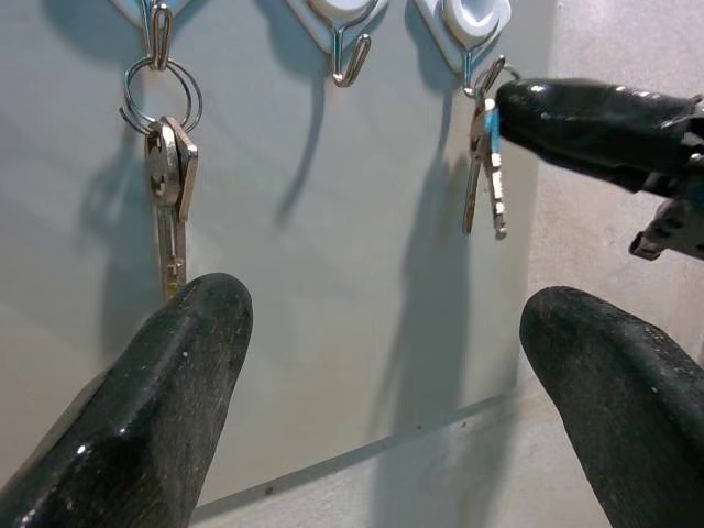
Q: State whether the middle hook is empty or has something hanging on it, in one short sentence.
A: The middle hook is empty.
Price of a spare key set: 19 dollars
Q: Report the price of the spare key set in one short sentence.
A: The spare key set costs 19 dollars.
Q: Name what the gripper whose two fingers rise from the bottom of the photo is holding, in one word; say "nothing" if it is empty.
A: Nothing
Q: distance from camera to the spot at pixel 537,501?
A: ~315 mm
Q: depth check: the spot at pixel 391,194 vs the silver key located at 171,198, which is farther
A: the spot at pixel 391,194
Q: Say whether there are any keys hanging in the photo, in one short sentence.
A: Yes, there are keys hanging in the photo.
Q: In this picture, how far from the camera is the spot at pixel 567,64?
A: ~235 mm
